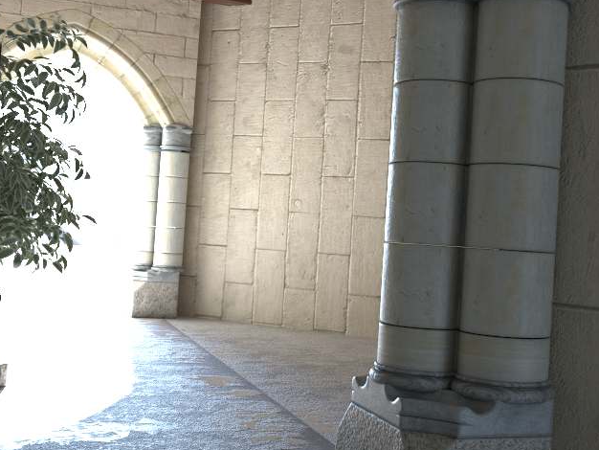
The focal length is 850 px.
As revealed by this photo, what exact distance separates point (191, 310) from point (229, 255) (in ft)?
2.16

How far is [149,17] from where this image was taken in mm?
7723

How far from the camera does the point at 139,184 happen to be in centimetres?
793

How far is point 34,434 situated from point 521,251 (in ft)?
6.79

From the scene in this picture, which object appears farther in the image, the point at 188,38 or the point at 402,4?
the point at 188,38

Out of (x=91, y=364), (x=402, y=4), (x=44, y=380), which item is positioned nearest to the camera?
(x=402, y=4)

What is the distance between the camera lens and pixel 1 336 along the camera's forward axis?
16.9 ft

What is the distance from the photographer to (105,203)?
9.46 meters

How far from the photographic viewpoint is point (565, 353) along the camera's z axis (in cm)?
237

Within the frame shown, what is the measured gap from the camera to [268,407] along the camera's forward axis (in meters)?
4.07

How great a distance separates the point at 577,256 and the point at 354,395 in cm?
78

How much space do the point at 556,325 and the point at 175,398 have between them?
7.48ft

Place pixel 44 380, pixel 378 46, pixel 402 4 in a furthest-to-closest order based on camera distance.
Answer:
pixel 378 46 > pixel 44 380 > pixel 402 4

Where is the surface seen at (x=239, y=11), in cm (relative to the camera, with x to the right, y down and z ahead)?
(-56, -199, 793)

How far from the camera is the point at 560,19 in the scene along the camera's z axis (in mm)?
2279

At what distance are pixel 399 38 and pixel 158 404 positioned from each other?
2.28 m

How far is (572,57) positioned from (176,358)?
3658 millimetres

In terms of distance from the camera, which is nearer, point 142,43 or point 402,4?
point 402,4

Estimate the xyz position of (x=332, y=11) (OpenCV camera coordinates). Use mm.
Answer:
(294, -1891, 7494)

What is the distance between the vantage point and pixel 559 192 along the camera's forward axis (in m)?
2.41

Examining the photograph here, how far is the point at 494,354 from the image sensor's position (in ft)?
7.37

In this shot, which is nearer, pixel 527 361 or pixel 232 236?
pixel 527 361

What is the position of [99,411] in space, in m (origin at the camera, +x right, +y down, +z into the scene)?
(-0.88, 0.82, 3.79)
